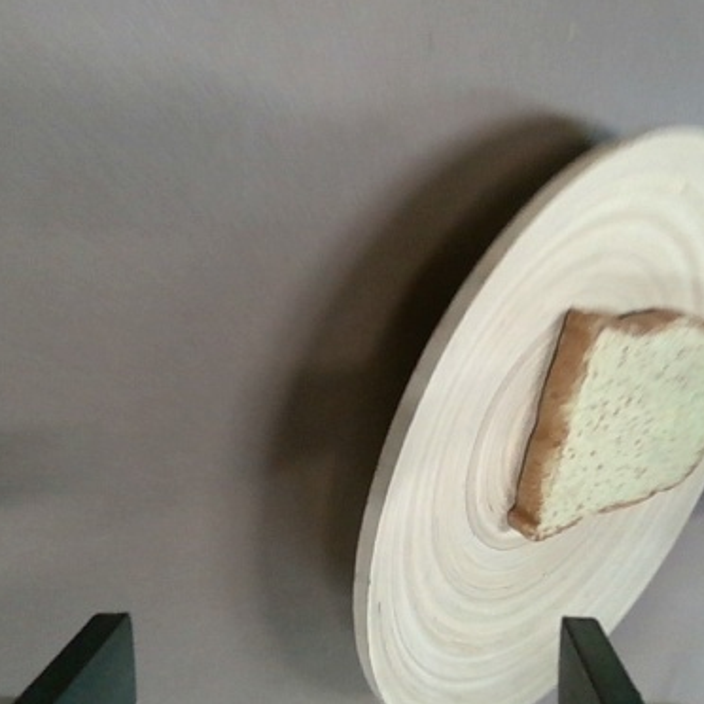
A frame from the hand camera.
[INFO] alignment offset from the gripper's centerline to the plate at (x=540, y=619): Right 9.2 centimeters / down 9.0 centimeters
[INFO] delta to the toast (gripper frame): Right 13.1 centimeters / up 2.6 centimeters / forward 21.2 centimeters
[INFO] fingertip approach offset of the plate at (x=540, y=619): 23.5 centimeters
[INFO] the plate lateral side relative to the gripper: Right
